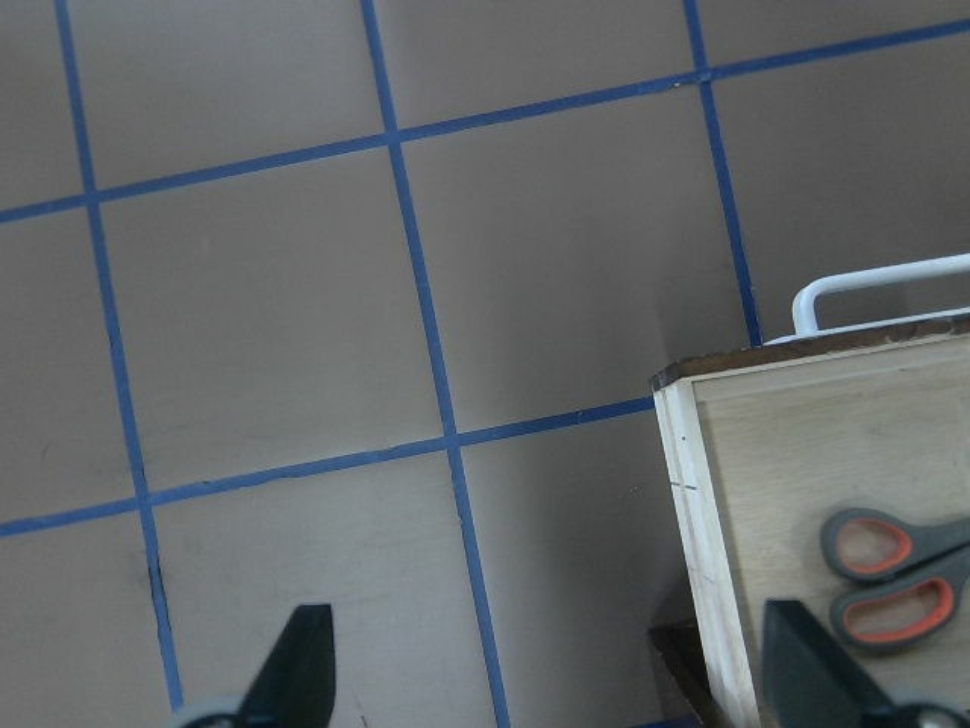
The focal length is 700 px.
Whether the scissors @ 911,567 is to the gripper's right. Return a boolean.
True
Calculate the end-effector-frame translation, excluding approach, that aligns the gripper with the white bar handle. Roughly is fine.
22 cm to the right; 9 cm up.
